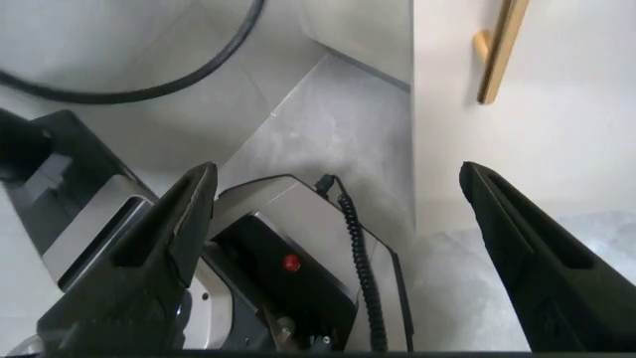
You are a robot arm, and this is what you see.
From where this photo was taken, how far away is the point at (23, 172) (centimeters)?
~51.2 cm
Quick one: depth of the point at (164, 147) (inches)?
~31.0 in
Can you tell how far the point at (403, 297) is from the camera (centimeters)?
~68.9 cm
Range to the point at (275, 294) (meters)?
~0.672 m
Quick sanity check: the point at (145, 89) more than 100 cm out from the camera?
no
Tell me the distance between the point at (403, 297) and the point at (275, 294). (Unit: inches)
~10.6 in
